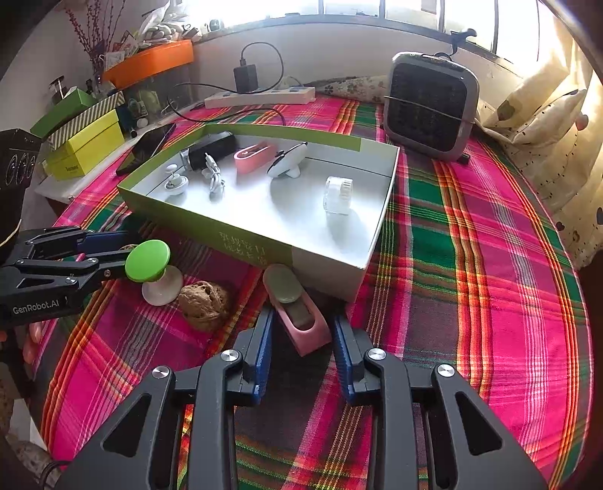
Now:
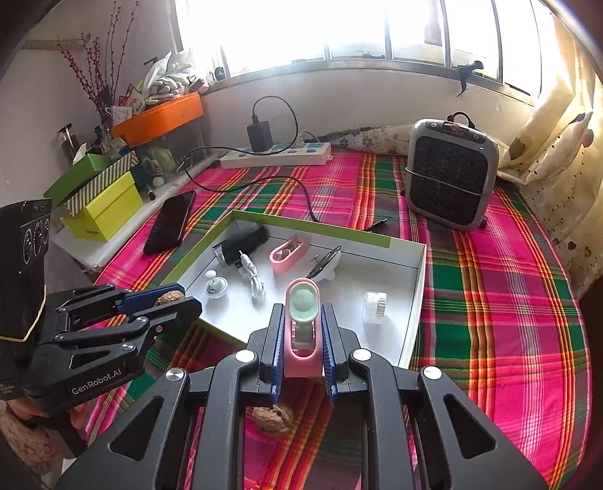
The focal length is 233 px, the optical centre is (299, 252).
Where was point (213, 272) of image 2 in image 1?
[174, 166]
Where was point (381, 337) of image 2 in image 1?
[348, 230]
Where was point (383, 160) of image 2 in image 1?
[367, 106]
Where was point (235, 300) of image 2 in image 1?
[193, 196]
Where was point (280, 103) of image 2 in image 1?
[269, 48]
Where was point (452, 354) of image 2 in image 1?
[433, 260]
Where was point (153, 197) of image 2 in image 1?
[134, 135]
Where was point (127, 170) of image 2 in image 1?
[113, 109]
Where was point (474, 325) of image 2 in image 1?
[457, 237]
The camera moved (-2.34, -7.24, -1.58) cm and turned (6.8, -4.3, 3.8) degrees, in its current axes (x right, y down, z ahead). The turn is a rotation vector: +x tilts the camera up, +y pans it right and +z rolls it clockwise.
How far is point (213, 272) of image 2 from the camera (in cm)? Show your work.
Same point in image 1: (174, 166)
Lens distortion: too large to triangulate
Estimated depth ≈ 22.1 cm
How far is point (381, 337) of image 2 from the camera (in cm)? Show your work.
Same point in image 1: (348, 230)
Lens distortion: too large to triangulate
Estimated depth ≈ 18.1 cm
